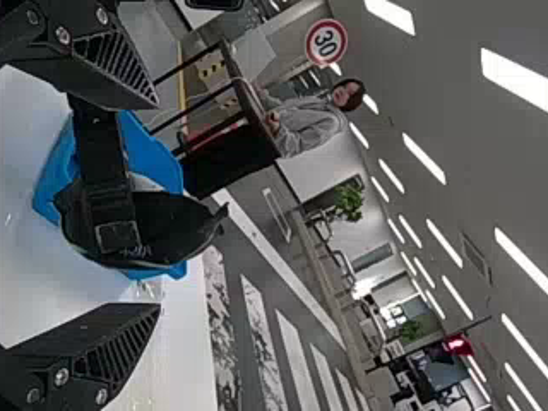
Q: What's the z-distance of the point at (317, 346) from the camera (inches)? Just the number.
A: 189.0
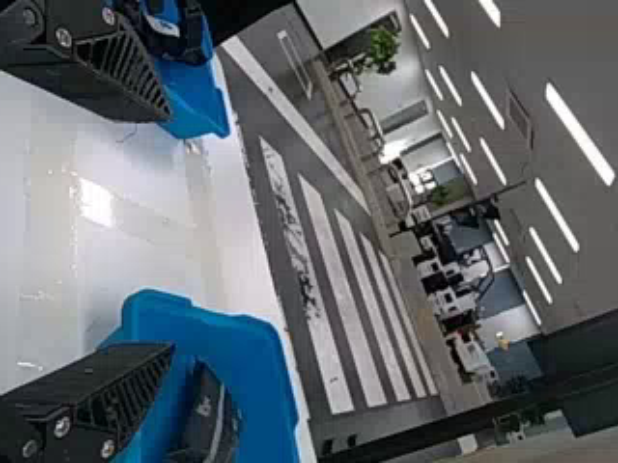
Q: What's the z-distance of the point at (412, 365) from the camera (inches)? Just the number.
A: 204.9
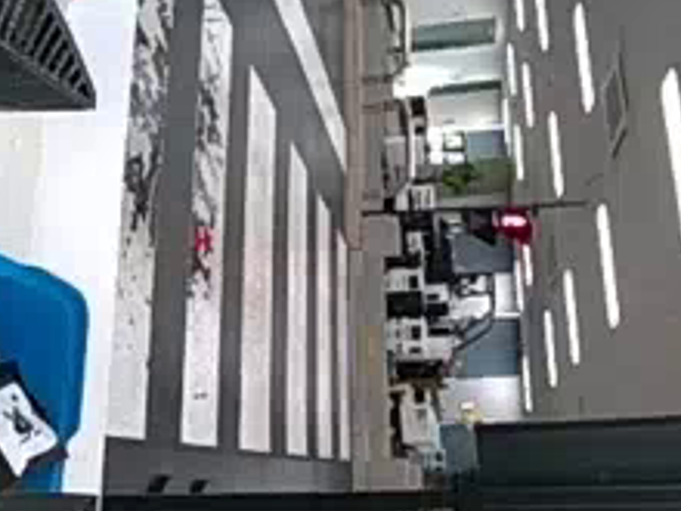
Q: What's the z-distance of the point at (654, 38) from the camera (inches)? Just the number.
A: 201.0
